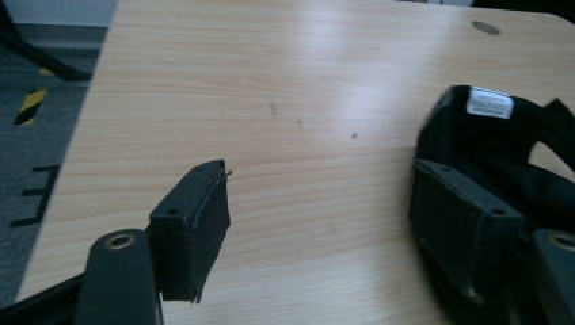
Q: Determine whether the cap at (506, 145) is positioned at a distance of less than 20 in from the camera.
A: Yes
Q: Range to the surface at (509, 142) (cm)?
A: Maybe 23.1 cm.
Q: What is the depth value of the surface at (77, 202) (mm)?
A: Roughly 174 mm from the viewpoint.
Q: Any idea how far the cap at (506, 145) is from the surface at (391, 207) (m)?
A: About 0.111 m.
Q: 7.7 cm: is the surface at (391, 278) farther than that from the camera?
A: Yes
